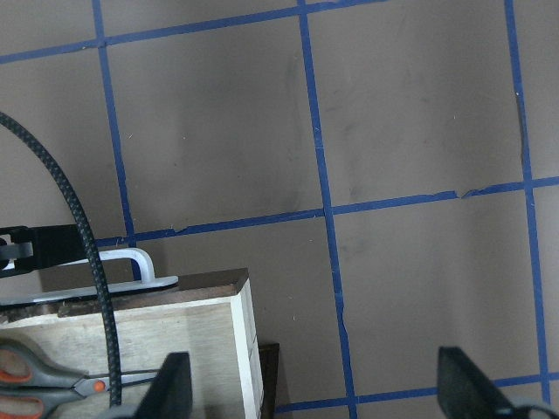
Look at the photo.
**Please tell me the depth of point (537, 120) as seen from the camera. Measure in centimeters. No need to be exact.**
47 centimetres

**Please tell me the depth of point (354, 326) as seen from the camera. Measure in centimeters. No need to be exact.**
50 centimetres

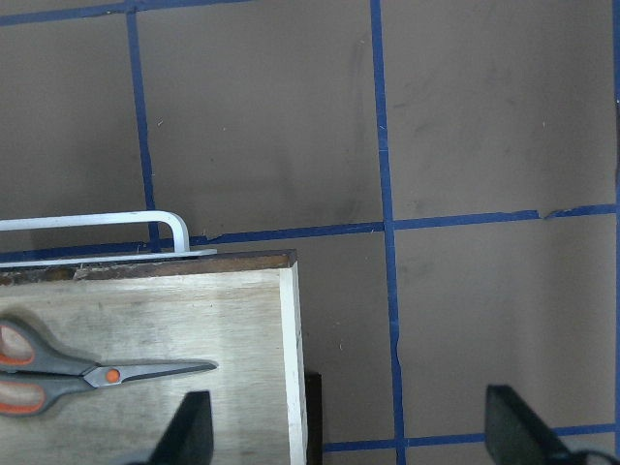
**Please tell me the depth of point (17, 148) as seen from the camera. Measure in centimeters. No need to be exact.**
46 centimetres

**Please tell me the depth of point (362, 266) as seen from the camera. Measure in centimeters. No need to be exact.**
47 centimetres

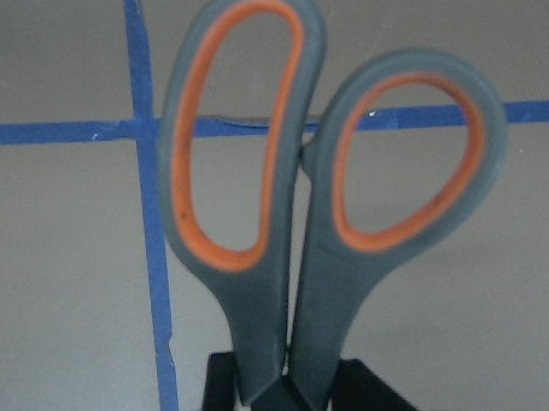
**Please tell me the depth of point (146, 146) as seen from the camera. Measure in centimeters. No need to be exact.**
26 centimetres

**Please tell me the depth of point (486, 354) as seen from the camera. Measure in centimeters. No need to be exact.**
29 centimetres

